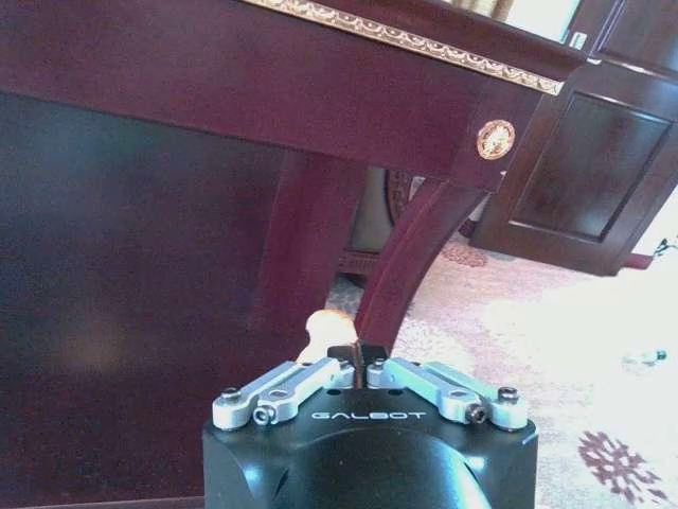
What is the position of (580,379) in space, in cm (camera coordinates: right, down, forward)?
(81.8, 40.6, 136.9)

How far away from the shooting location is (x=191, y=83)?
0.35 metres

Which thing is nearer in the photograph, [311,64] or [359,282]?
[311,64]

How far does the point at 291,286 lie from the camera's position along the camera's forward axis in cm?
99.7

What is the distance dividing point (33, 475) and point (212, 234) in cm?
48.1

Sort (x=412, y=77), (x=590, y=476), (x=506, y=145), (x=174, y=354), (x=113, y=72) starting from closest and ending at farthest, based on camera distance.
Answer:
(x=113, y=72) < (x=412, y=77) < (x=506, y=145) < (x=174, y=354) < (x=590, y=476)

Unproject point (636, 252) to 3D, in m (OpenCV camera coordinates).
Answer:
(1.783, -0.025, 2.427)

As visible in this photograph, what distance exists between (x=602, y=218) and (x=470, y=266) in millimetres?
775

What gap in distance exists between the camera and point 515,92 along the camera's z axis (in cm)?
41.8

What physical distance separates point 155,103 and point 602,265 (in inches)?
96.74

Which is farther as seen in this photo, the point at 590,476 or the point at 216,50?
the point at 590,476

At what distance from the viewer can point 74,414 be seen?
68.5 centimetres

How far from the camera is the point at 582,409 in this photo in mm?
1236

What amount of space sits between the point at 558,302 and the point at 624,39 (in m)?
1.11

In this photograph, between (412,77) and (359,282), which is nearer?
(412,77)

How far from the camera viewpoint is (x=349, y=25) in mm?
351

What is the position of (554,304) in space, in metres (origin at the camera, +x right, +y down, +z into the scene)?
(0.962, 0.209, 1.800)

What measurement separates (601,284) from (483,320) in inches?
40.69

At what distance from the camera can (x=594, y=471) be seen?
1.04 m

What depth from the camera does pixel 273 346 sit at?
3.264 feet

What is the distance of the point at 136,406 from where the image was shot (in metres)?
0.73

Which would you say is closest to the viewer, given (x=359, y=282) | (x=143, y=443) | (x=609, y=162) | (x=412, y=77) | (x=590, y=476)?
(x=412, y=77)

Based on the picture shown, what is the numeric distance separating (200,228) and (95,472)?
449mm
